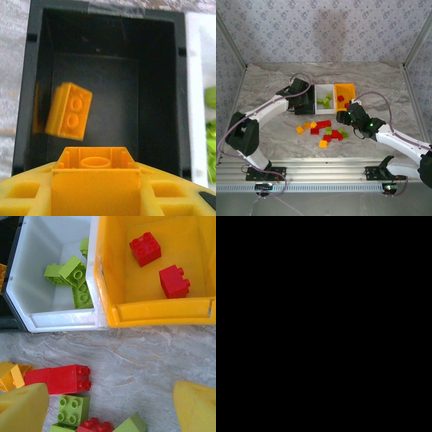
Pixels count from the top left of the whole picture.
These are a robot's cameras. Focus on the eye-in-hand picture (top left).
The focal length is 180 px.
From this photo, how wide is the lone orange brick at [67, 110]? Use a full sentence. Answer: The real width of the lone orange brick at [67, 110] is roughly 3.7 centimetres.
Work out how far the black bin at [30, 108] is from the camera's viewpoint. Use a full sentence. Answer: The estimated depth of the black bin at [30, 108] from the camera is 12.1 centimetres.
